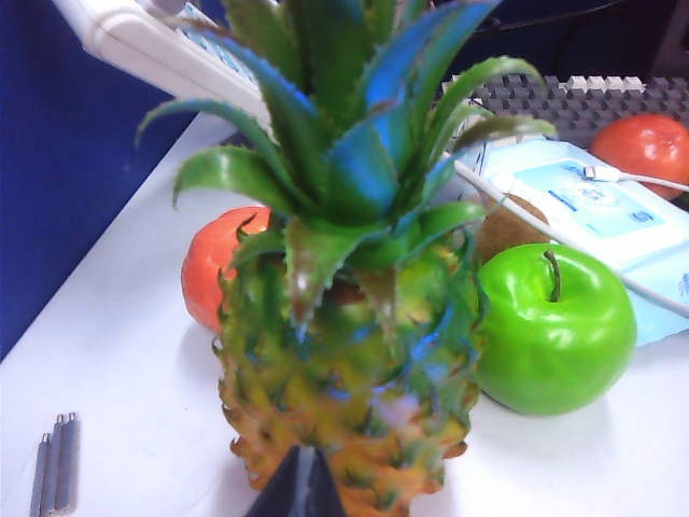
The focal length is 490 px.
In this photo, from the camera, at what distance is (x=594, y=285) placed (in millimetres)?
228

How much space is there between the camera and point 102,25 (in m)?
0.24

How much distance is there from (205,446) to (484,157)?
0.28 m

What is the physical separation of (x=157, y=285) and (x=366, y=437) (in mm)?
222

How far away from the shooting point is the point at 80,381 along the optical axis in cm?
26.3

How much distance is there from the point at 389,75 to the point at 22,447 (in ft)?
0.81

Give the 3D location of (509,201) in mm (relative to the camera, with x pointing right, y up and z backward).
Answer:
(83, 31, -259)

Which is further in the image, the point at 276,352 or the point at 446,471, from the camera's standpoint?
the point at 446,471

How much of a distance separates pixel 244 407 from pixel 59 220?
23.0 cm

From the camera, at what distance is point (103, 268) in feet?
1.10

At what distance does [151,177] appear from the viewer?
437mm

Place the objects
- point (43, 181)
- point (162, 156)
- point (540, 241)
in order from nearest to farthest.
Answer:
point (540, 241) → point (43, 181) → point (162, 156)

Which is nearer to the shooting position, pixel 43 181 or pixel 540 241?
pixel 540 241

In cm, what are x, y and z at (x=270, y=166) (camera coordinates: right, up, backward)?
(-2.1, 2.4, -12.6)

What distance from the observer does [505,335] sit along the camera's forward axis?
0.727 feet

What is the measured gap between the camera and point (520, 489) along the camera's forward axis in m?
0.22

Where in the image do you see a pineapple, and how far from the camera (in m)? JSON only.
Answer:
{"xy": [345, 357], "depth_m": 0.141}

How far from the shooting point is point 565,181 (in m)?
0.35
